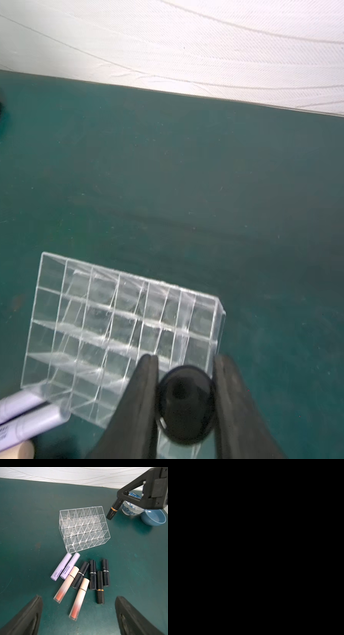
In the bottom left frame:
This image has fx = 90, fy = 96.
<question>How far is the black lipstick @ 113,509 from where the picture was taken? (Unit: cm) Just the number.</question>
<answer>25</answer>
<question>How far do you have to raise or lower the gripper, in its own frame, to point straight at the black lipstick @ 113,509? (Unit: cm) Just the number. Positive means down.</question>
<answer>-6</answer>
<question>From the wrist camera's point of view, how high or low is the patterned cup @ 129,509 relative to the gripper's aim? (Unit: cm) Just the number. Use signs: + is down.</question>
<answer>-5</answer>
